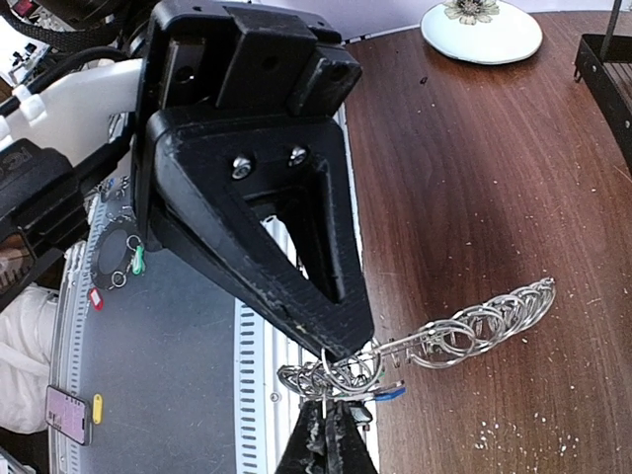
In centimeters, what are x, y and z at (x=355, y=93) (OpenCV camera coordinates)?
(5.2, -20.7, 46.4)

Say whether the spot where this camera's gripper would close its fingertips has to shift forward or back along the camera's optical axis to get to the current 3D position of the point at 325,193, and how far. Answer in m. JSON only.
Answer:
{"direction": "forward", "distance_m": 0.019}

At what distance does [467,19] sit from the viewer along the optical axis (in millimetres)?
447

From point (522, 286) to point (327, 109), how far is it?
11.28 inches

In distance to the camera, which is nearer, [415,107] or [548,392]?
[548,392]

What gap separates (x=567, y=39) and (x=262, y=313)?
0.610 meters

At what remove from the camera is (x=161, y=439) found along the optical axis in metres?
0.346

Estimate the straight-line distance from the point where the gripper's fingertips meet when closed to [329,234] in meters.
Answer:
0.057

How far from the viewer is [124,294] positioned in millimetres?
460

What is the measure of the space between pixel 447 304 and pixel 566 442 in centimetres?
19.4

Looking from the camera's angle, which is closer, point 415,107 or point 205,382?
point 205,382

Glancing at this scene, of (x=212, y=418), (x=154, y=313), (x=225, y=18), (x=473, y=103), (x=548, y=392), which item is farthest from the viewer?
(x=154, y=313)

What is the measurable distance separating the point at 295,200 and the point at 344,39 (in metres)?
0.554

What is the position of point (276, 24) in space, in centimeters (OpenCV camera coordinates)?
(-1.3, -6.1, 8.3)

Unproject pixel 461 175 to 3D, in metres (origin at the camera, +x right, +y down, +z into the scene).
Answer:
(0.163, -0.068, 0.361)

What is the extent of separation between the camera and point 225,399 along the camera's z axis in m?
0.344

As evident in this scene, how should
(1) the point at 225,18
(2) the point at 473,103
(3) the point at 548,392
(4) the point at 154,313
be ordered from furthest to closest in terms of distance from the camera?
1. (4) the point at 154,313
2. (2) the point at 473,103
3. (3) the point at 548,392
4. (1) the point at 225,18

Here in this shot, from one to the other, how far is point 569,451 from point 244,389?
1.148 feet

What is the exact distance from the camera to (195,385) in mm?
362

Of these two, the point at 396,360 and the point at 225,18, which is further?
the point at 396,360

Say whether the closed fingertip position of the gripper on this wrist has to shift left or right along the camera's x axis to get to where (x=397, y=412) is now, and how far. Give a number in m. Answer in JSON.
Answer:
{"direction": "right", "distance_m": 0.073}

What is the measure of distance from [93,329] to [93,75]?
0.538m

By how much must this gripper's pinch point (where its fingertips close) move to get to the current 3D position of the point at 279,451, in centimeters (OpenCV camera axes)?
(-4.5, 17.5, 20.9)

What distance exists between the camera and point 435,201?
359mm

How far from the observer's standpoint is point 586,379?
233 mm

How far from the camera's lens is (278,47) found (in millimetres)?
86

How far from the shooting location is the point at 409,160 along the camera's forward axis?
391 millimetres
